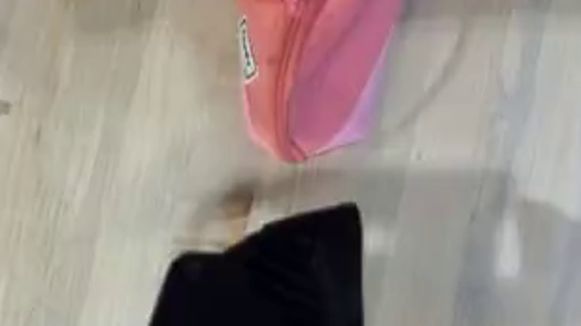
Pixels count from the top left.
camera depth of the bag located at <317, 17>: 36 cm
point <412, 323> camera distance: 42 cm
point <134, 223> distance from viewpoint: 45 cm
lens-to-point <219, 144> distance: 45 cm
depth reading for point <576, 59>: 43 cm
